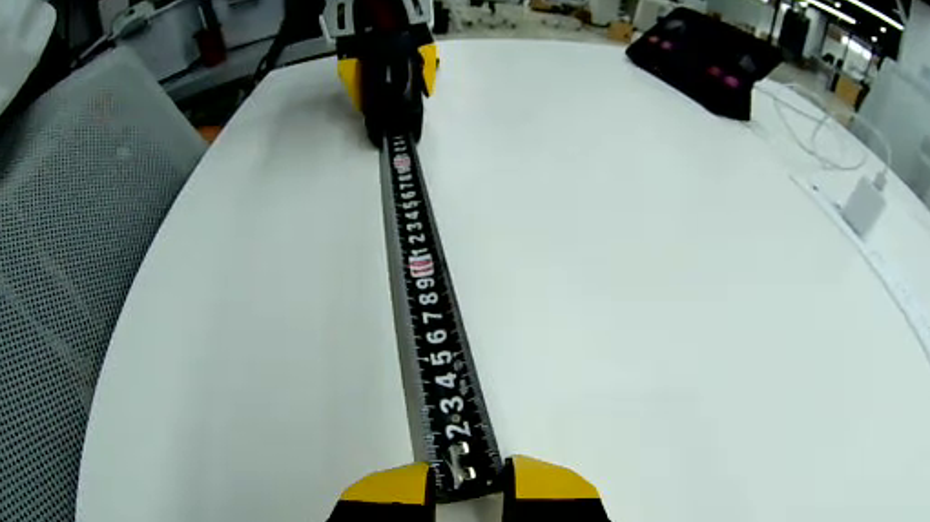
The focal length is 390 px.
Prompt: How far off is the black tape measure from whoever took this picture?
A) 18.2 centimeters
B) 12.5 centimeters
C) 26.5 centimeters
Response: B) 12.5 centimeters

Prompt: How wide should I open the fingers to get around the black tape measure?
A) 11.5 centimeters
B) 5.7 centimeters
C) 23.2 centimeters
D) 2.8 centimeters
Response: D) 2.8 centimeters

